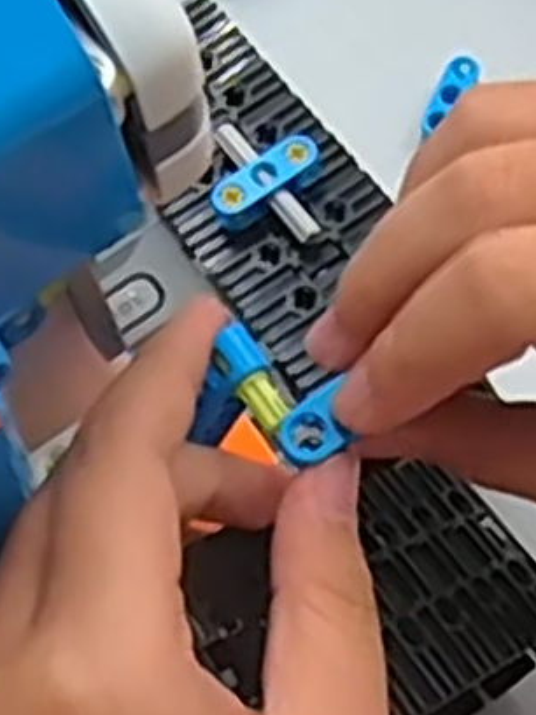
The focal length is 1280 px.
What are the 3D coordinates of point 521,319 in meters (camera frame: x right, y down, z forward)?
(0.037, -0.006, 0.193)

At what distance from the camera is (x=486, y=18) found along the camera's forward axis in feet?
1.355

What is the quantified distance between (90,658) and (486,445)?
3.26 inches

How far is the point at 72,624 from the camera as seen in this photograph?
192 millimetres

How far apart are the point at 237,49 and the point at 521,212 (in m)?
0.168

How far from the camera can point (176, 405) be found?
0.717ft

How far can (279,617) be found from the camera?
8.61 inches

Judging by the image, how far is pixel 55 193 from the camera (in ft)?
0.595

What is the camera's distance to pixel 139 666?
19.1 centimetres

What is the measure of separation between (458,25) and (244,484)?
0.224 meters

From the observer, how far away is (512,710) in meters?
0.333

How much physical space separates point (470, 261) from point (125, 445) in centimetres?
6.2

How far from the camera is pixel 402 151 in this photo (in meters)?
0.396

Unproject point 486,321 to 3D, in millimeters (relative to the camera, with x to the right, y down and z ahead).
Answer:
(32, -6, 195)

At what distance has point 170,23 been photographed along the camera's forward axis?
0.184 m

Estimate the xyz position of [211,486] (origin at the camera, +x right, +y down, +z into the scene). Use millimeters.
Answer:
(-11, 23, 236)
